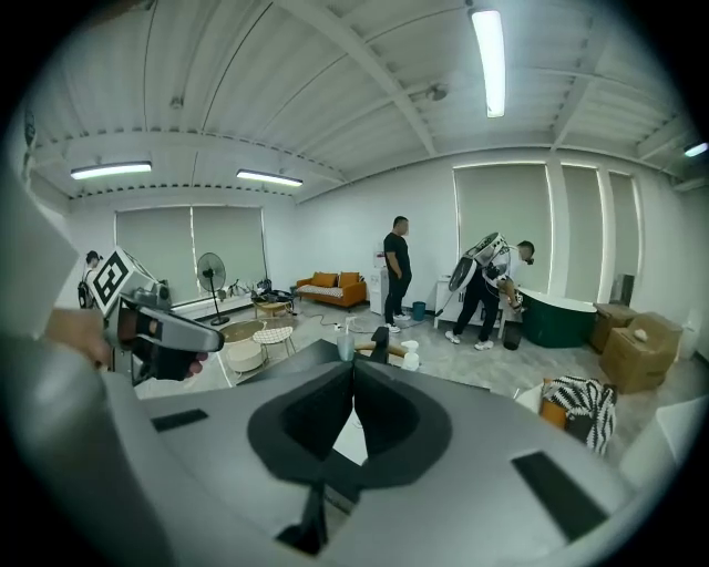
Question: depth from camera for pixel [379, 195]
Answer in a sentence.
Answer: The picture puts pixel [379, 195] at a depth of 3.30 meters.

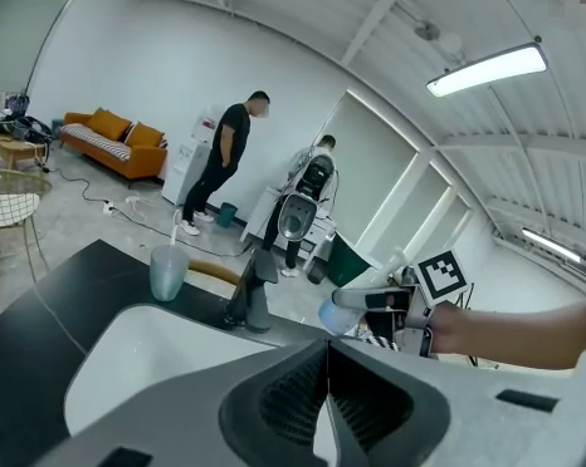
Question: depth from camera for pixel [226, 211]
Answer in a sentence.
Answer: The picture puts pixel [226, 211] at a depth of 2.62 meters.

